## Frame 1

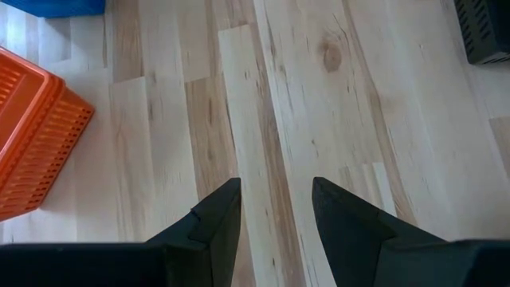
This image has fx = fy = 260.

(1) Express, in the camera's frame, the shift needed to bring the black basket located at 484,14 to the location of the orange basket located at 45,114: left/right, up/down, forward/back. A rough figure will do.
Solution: left: 370 millimetres, down: 76 millimetres, forward: 25 millimetres
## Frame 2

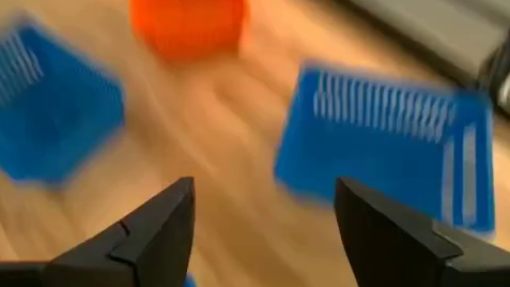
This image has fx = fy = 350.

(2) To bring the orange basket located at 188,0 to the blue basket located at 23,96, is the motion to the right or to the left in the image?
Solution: left
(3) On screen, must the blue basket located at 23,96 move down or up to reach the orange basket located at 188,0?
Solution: up
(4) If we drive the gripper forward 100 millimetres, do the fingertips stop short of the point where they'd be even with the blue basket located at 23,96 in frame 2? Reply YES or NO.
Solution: YES
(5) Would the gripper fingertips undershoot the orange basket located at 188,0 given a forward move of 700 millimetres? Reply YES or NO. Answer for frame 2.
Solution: NO
